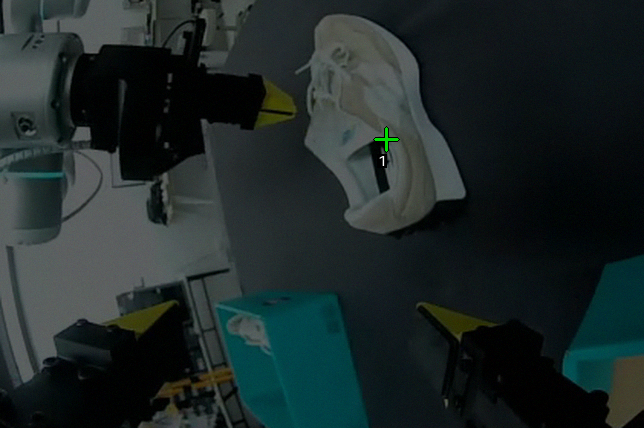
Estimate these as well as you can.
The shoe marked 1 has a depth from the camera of twenty-eight centimetres.
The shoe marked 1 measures thirteen centimetres across.
